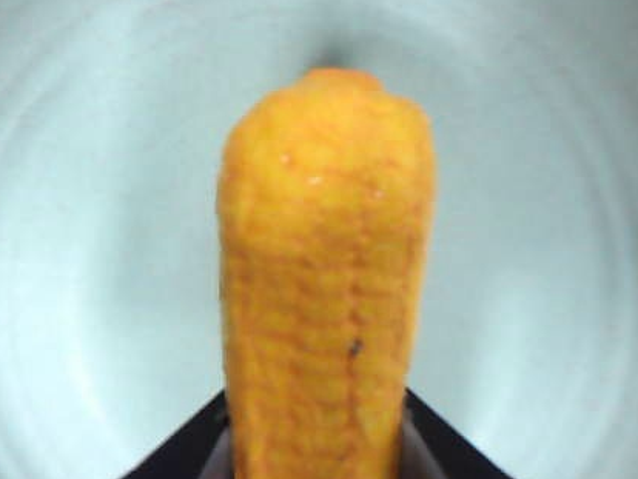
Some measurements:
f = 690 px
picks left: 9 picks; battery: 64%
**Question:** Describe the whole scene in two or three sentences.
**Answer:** A yellow-orange corn cob stands out in the middle of the view, running up from the bottom edge between two dark gripper fingers. Behind it is a pale, bluish-white surface with faint curved rings, like a plate or shallow bowl. The picture is a little blurry.

**Question:** Give the depth of the cob at column 327, row 322 relative to the camera. (in m) Answer in JSON.
**Answer:** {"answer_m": 0.102}

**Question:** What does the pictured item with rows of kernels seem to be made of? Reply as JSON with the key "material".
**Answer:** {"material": "plastic or rubber"}

**Question:** Who is nearer to the camera, the surface at column 316, row 455 or the surface at column 637, row 26? Answer in JSON.
**Answer:** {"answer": "surface at column 316, row 455"}

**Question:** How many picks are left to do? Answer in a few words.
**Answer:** 9 picks

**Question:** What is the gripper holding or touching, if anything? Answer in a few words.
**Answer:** A toy corn cob

